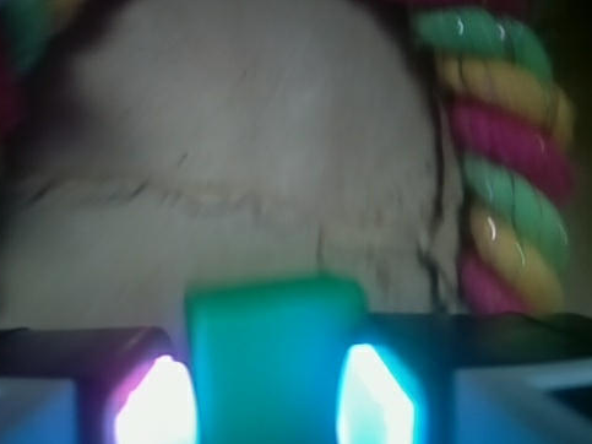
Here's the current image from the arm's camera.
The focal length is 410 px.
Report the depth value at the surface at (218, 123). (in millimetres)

About 84 millimetres.

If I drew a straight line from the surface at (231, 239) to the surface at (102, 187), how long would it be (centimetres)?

About 2.8 centimetres.

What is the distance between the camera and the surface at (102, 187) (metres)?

About 0.077 metres.

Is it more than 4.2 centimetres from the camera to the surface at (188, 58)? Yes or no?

Yes.

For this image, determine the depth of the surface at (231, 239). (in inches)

About 3.3 inches.

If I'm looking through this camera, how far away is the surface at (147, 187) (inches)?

About 3.1 inches.

